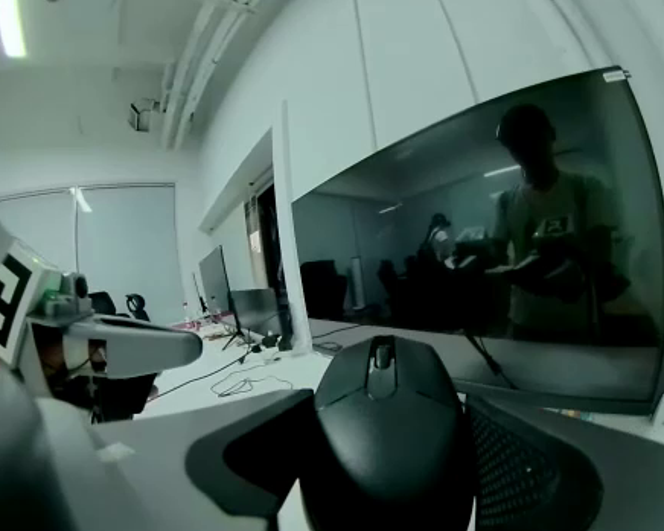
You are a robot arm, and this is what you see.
Query: Estimate depth: the black computer mouse @ (384, 467).
Result: 67 mm or so.
Query: For my depth test, please say which of point (466, 241) and point (178, 289) is the farther object.
Result: Farther: point (178, 289)
Query: Of point (328, 102) and point (386, 420), which one is farther from the camera?
Result: Point (328, 102) is the more distant one.
Query: Please report the distance between the lens and point (433, 101).
Result: Estimated at 459 mm.
Query: What's the range from the camera to point (491, 458)?
Result: Looks like 59 mm.
Query: Give me the range from the camera to point (562, 183).
Result: Somewhere near 142 mm.
